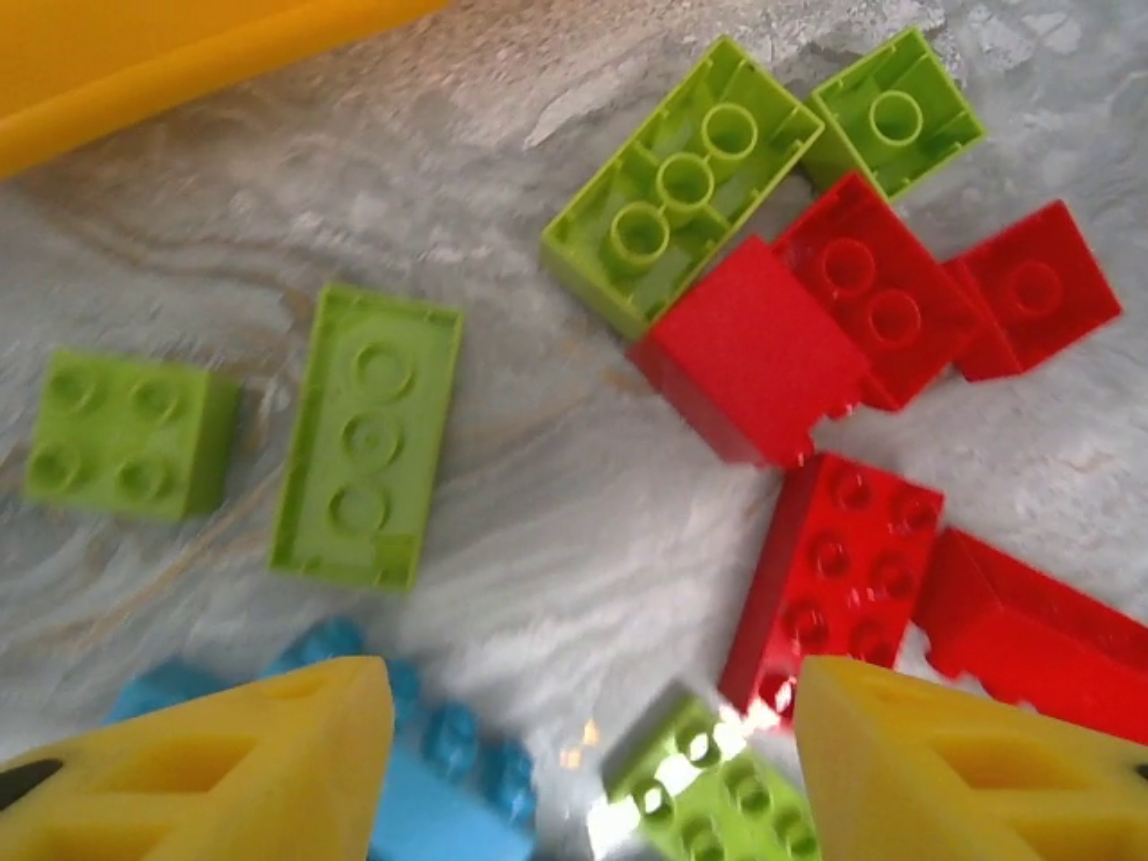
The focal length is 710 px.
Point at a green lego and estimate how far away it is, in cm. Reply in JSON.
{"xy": [133, 434], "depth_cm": 14.3}
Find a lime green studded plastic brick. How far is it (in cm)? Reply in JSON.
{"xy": [668, 201], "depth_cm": 15.6}
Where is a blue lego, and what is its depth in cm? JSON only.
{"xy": [173, 682], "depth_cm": 14.8}
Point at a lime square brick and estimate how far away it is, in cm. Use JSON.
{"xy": [704, 797], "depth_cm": 16.3}
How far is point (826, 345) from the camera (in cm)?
14.8
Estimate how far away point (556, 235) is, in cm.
15.6
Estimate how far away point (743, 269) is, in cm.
14.7
